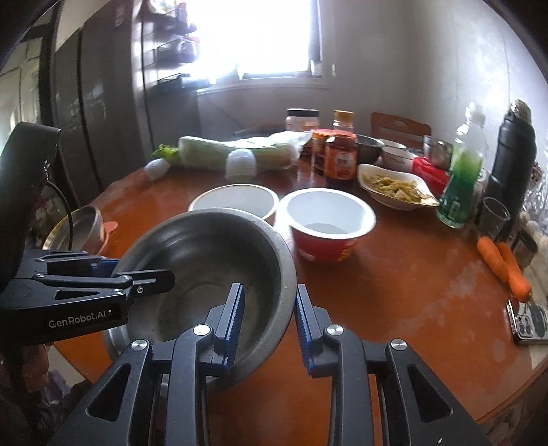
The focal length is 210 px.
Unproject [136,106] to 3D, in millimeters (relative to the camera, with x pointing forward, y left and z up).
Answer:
(699, 621, 592)

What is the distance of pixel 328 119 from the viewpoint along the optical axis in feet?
4.040

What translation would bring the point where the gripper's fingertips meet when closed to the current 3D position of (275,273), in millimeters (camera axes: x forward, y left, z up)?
(5, -2, 12)

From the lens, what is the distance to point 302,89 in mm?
1141

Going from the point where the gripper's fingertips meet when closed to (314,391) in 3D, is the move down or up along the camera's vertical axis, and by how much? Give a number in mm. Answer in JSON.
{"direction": "down", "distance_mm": 85}

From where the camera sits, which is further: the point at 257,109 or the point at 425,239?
the point at 257,109

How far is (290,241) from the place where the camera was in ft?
0.903

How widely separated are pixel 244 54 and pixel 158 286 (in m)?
1.621

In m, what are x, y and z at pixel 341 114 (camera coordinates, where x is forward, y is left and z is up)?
(0.326, -0.129, 0.219)

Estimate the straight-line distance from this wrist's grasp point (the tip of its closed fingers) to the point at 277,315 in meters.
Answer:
0.025

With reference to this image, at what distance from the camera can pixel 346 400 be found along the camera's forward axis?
1.74 inches

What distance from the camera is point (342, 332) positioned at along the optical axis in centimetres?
7.7

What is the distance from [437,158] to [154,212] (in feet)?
1.957

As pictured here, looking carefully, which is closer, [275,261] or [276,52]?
[275,261]

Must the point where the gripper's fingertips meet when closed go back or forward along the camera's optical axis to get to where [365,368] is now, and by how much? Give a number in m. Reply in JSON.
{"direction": "back", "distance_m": 0.073}

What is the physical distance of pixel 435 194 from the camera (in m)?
0.352

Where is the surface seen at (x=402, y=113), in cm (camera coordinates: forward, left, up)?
(107.8, -91.2, 83.5)

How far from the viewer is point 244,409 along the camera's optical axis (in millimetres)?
118

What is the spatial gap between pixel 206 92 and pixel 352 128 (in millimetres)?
1322

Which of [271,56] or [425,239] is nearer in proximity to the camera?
[425,239]

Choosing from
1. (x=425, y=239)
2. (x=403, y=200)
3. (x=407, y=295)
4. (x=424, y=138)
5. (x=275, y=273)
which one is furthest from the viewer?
(x=424, y=138)

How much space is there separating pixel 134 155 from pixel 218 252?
102.0 centimetres

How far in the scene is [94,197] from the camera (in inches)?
42.53

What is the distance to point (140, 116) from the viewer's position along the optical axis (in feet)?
2.461

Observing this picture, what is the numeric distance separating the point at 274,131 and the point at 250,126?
0.646ft

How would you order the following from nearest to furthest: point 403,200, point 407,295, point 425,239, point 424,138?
1. point 407,295
2. point 425,239
3. point 403,200
4. point 424,138

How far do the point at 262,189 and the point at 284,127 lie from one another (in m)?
1.173
